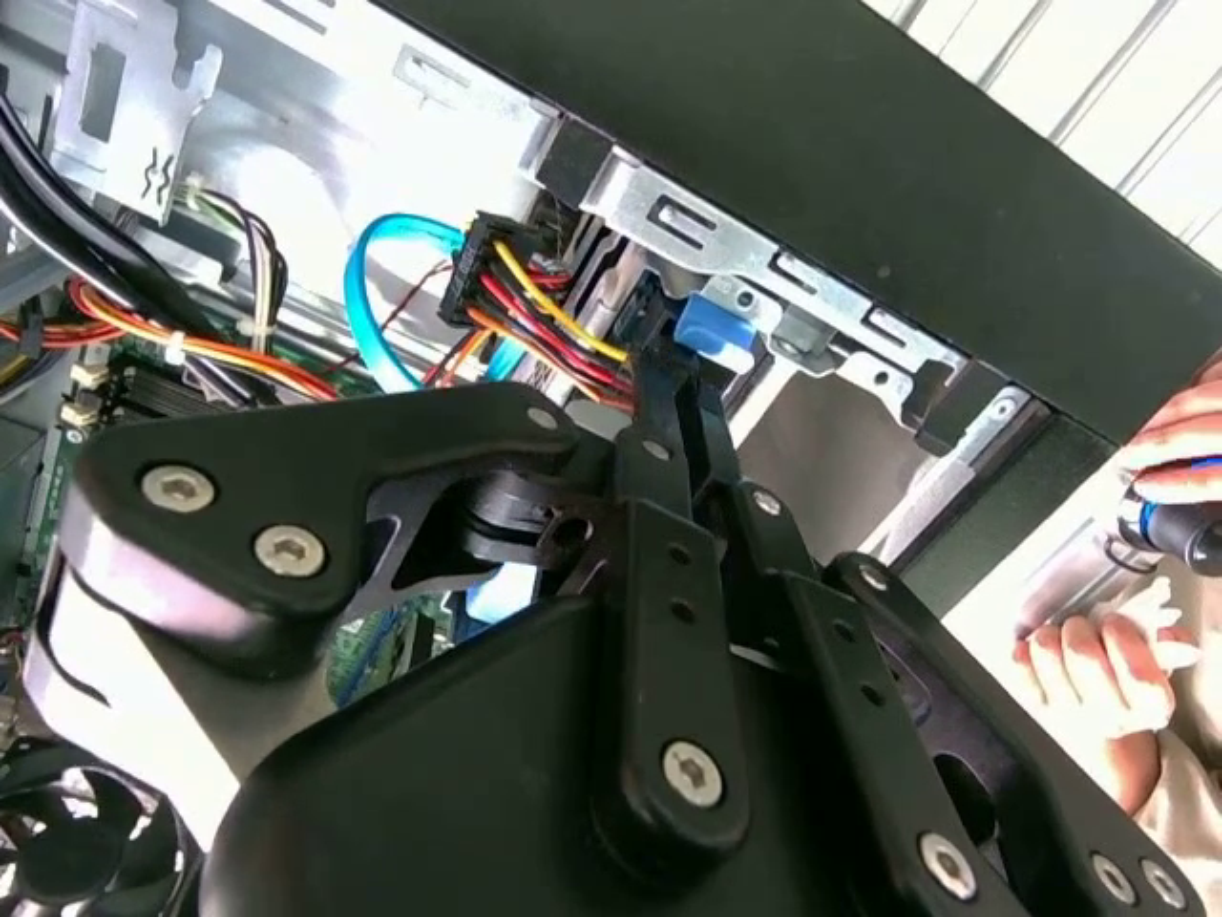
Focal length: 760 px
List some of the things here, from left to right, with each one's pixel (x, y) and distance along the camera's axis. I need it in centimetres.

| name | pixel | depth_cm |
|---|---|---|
| black cooling fan | [81, 839] | 32.6 |
| orange wire | [84, 297] | 21.5 |
| black cable | [168, 302] | 21.4 |
| black cable | [224, 386] | 24.1 |
| blue plastic connector | [703, 325] | 15.2 |

